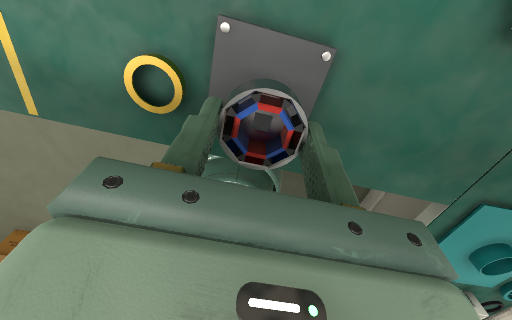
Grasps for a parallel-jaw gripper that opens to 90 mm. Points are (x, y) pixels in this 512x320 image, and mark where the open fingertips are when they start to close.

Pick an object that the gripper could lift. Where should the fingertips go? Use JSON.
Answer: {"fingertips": [[128, 47], [182, 115]]}

